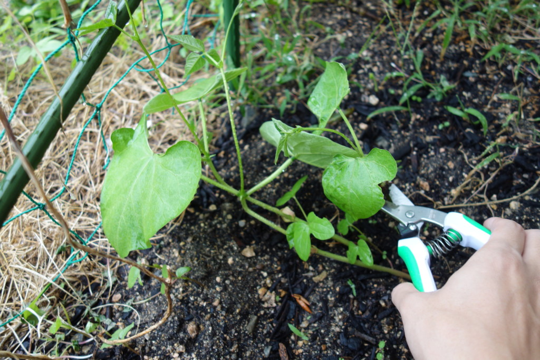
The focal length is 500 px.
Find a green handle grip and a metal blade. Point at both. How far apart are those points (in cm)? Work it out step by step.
Green handle grip: pixel (417, 263), depth ≈ 39.4 cm
Metal blade: pixel (414, 214), depth ≈ 43.6 cm
Difference across the image ≈ 3.7 cm
Depth difference = 43.6 - 39.4 = 4.2 cm
Distance = √(difference across the image² + depth difference²) = √(3.7² + 4.2²) = 5.6 cm
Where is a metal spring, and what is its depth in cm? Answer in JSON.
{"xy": [444, 243], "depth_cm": 40.6}
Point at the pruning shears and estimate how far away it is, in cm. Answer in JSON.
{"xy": [432, 247], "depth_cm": 40.8}
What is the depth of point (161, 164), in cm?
38.7
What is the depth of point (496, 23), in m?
0.622
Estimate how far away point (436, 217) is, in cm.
42.6
